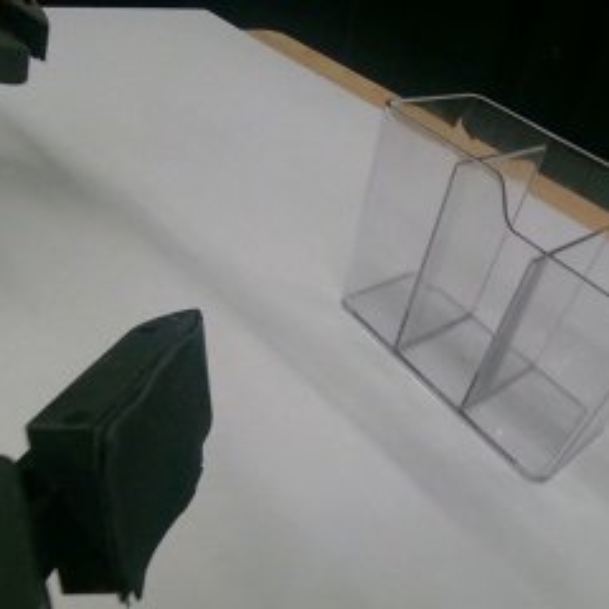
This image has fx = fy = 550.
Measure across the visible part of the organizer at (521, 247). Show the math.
Physical size ≈ 11.5 cm
Edge pixels: (414, 370), (584, 152)
Size in pixels = √((584 − 414)² + (370 − 152)²) = 276 px
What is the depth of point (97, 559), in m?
0.063
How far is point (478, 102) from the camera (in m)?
0.242
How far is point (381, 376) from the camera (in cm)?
24.4
